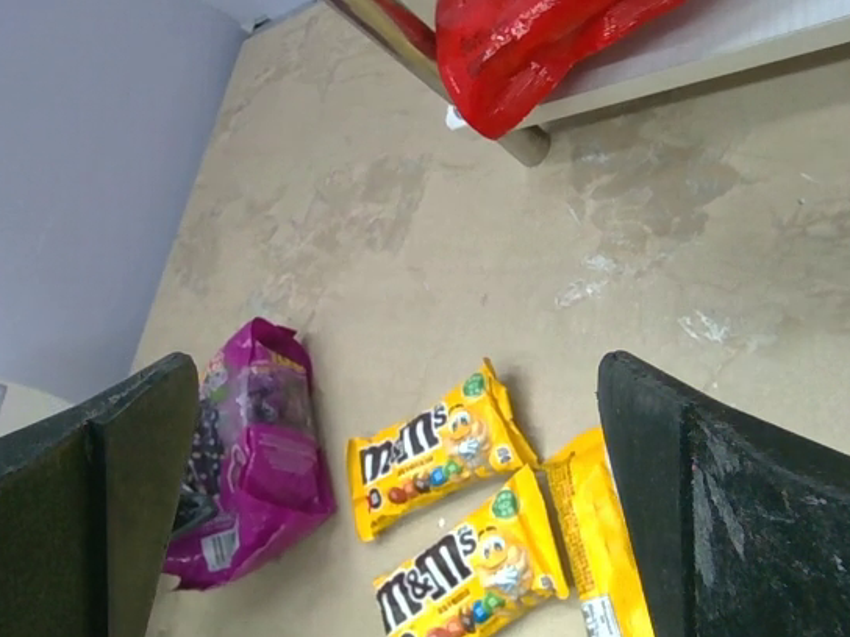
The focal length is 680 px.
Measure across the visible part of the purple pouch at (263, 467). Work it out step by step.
True span: about 17.8 cm
Edges: (241, 576), (291, 331)
Span in pixels = sqrt((291 - 241)^2 + (576 - 331)^2) = 250 px
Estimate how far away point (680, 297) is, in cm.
33.7
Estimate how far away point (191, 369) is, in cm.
14.6
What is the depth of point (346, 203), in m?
0.566
